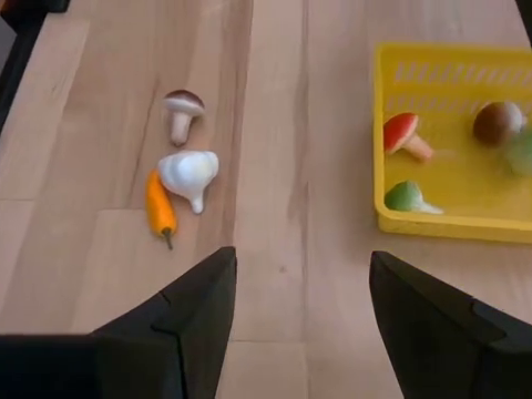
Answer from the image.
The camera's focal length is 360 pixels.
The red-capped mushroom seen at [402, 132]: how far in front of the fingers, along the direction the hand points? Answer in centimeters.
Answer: 12.9 cm.
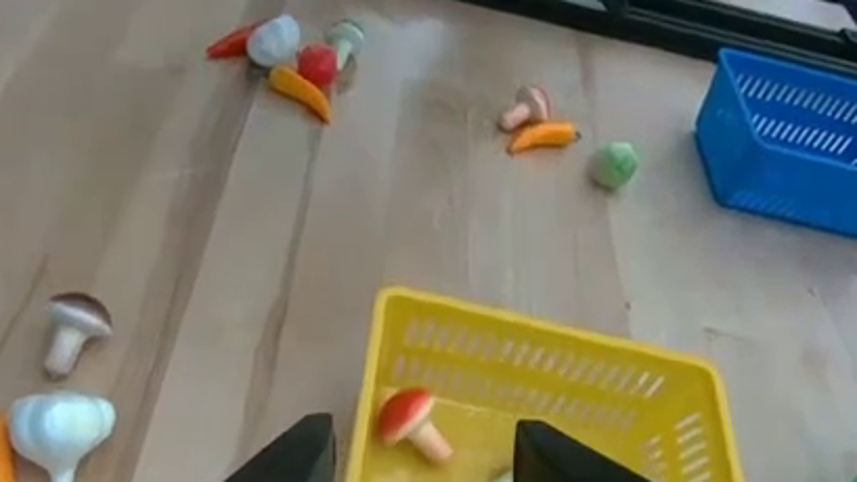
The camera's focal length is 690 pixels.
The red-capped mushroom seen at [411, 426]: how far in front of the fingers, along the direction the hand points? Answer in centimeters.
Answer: 15.6 cm.
